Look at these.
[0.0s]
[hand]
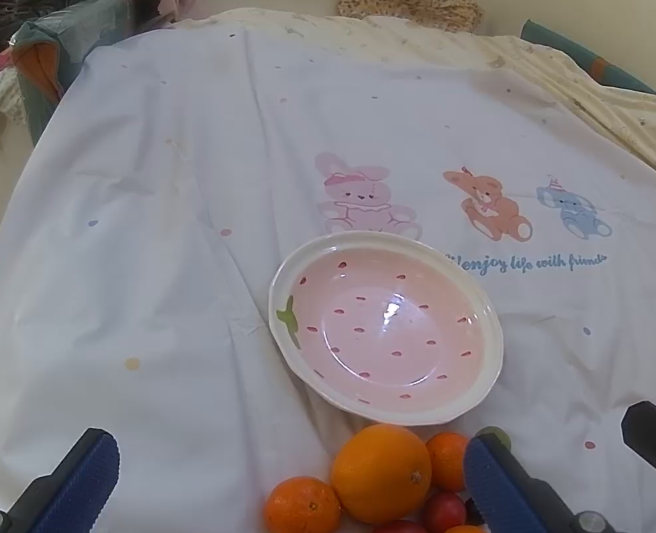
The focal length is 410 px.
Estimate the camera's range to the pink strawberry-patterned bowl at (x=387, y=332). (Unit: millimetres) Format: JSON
{"result_mm": 342}

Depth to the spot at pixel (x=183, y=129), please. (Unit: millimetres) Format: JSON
{"result_mm": 489}

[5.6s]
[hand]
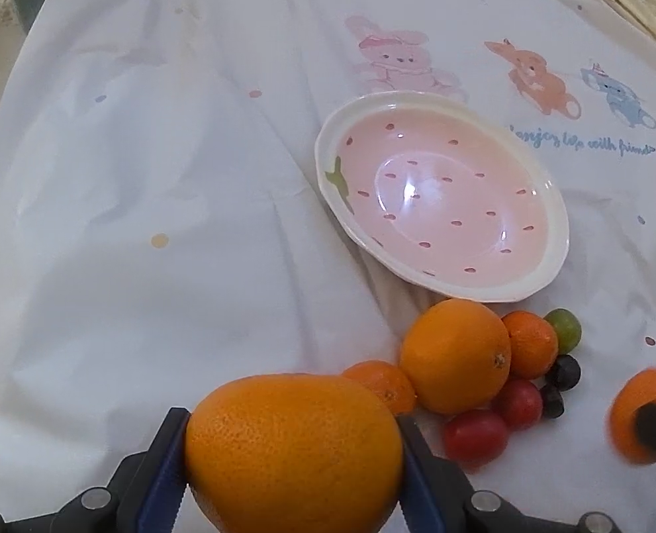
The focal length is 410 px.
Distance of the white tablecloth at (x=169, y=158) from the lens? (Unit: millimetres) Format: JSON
{"result_mm": 258}

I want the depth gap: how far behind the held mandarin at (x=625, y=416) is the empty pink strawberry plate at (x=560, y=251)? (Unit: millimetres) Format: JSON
{"result_mm": 132}

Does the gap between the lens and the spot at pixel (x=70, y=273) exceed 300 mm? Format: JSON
{"result": false}

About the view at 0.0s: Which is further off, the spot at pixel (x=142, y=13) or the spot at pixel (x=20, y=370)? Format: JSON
{"result": "spot at pixel (x=142, y=13)"}

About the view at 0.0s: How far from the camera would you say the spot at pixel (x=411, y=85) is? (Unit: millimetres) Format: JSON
{"result_mm": 774}

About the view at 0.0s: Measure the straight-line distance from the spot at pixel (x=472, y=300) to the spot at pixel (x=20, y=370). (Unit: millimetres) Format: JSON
{"result_mm": 380}

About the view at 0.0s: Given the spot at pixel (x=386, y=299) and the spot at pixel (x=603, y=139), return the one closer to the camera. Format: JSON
{"result": "spot at pixel (x=386, y=299)"}

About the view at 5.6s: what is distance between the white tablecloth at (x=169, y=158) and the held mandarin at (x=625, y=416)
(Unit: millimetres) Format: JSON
{"result_mm": 299}

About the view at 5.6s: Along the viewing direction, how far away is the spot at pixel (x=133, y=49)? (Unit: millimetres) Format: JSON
{"result_mm": 322}

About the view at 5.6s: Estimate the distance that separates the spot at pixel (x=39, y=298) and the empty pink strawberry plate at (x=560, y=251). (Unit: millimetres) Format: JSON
{"result_mm": 342}

